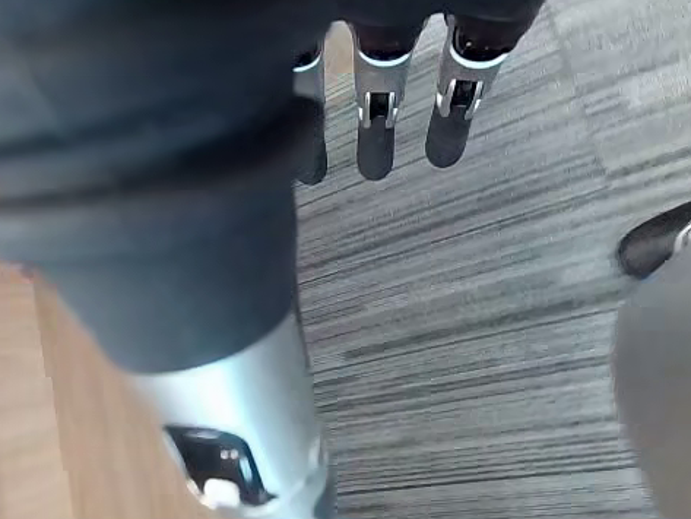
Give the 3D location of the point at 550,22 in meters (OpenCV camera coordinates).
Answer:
(0.245, -0.284, 0.555)

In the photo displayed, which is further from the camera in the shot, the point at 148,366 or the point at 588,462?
the point at 588,462

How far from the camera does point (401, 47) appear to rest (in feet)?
0.45

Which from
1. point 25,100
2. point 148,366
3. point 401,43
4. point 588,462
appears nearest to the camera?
point 25,100

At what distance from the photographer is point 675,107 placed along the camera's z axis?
50.4cm

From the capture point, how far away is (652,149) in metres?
0.51

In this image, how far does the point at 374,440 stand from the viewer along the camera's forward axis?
61.3 centimetres

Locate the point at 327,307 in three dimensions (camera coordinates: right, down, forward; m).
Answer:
(-0.027, 0.071, 0.647)

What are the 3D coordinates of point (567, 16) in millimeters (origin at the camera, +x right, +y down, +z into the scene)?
(263, -288, 548)

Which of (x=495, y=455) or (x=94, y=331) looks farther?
(x=495, y=455)

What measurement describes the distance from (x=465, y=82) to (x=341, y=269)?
1.651 feet

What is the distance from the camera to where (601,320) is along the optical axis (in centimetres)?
52.0

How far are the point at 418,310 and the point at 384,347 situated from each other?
0.07 meters

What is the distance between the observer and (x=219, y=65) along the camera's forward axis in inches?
1.80

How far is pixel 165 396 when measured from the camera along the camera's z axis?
0.07 meters

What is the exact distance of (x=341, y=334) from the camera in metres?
0.64

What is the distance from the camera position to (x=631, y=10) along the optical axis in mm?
524

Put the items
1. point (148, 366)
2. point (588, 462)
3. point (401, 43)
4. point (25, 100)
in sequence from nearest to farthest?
point (25, 100), point (148, 366), point (401, 43), point (588, 462)

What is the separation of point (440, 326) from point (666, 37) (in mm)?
412

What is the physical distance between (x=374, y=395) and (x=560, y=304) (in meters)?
0.27

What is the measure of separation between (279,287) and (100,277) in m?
0.02

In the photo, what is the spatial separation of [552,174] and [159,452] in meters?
0.63

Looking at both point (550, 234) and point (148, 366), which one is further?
point (550, 234)
